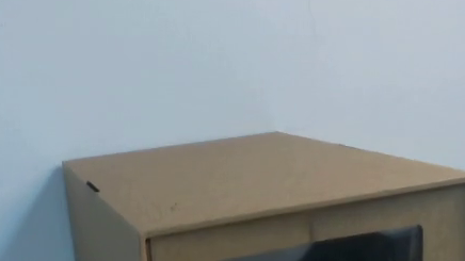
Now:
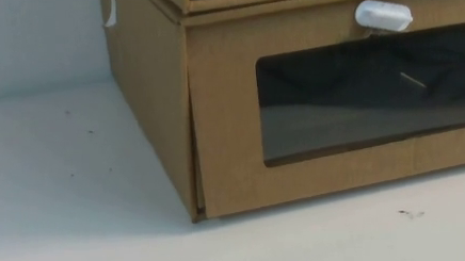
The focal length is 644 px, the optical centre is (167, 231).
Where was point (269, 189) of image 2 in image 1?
out of view
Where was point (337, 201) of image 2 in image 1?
out of view
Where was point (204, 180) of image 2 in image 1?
out of view
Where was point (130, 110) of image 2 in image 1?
out of view
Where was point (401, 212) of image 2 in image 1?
out of view
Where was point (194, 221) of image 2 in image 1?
out of view
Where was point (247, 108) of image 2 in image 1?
out of view
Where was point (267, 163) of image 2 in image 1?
out of view
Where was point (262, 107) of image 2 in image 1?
out of view
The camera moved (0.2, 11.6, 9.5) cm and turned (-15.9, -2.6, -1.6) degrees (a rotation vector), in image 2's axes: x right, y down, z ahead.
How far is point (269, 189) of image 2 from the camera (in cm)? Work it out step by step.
In image 1: out of view, so can't triangulate
Estimated depth: about 42.0 cm
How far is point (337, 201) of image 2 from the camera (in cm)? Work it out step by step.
In image 1: out of view, so can't triangulate
Estimated depth: about 43.9 cm
